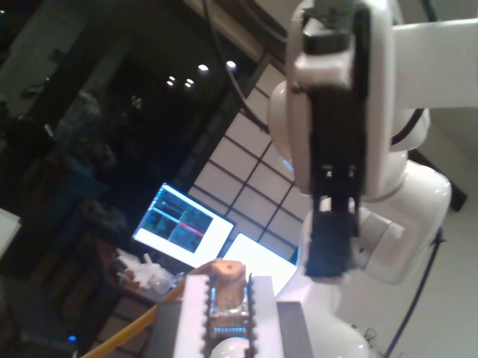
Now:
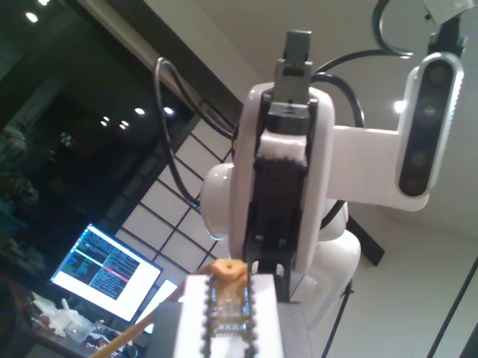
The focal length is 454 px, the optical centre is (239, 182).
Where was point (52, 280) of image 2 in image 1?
[134, 236]
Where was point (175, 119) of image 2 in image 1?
[239, 73]
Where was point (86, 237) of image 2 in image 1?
[161, 196]
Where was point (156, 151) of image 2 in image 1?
[222, 108]
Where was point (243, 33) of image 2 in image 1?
out of view
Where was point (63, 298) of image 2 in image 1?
[145, 253]
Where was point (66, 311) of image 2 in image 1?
[149, 265]
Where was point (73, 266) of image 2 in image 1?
[152, 223]
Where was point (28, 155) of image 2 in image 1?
[103, 120]
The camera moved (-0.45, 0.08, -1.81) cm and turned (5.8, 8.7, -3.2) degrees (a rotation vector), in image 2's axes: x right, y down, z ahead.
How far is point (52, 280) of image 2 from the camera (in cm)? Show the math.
In image 1: (134, 236)
Lens distortion: small
With the camera's turn undone = (134, 236) rotated by (-5.8, -8.7, 3.2) degrees = (51, 279)
Parallax in x = 51 - 52 = -1 px, too small to triangulate
Depth by eye: about 189.9 cm
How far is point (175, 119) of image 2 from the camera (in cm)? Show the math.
In image 1: (239, 73)
Lens distortion: small
With the camera's turn undone = (239, 73) rotated by (-5.8, -8.7, 3.2) degrees = (175, 118)
Parallax in y = 118 - 119 = -1 px, too small to triangulate
Depth by eye: about 276.7 cm
